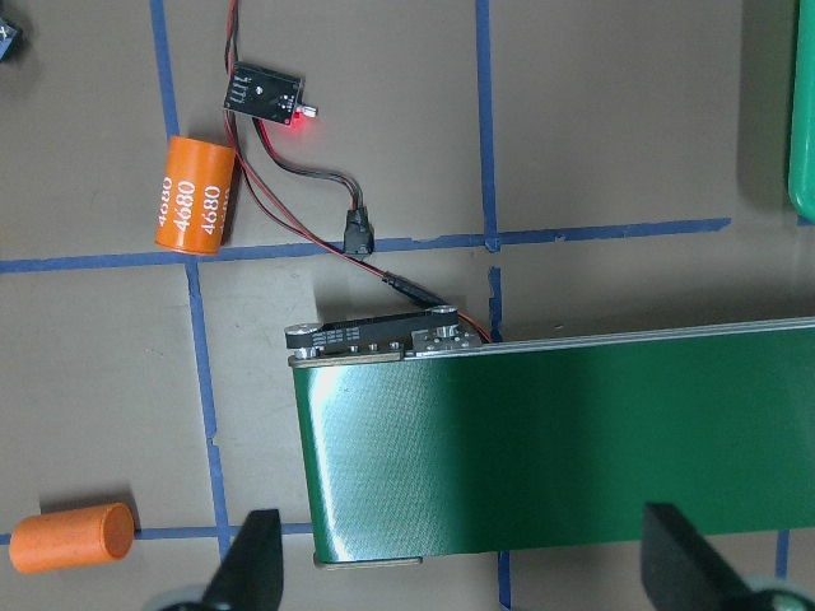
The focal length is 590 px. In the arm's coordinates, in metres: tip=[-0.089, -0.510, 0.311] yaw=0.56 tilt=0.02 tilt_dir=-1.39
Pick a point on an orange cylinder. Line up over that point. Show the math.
Orange cylinder: pixel (194, 203)
Spot straight below the gripper: (434, 339)
Offset right in the image ≈ -0.170 m
Offset up in the image ≈ 0.100 m
Image right, in the arm's axes = (cos(yaw), sin(yaw)) = (cos(0.56), sin(0.56)) = (0.847, 0.531)
Image up, in the arm's axes = (-sin(yaw), cos(yaw)) = (-0.531, 0.847)
Move = offset right · image right + offset up · image up = -0.170 · (0.847, 0.531) + 0.100 · (-0.531, 0.847) = (-0.197, -0.006) m
New position = tip + move = (-0.089, -0.510) + (-0.197, -0.006) = (-0.286, -0.516) m
Length of the move = √((-0.197)² + (-0.006)²) = 0.197 m
Lined up before the move (within 0.02 m)? 0.197 ≥ 0.02, so no
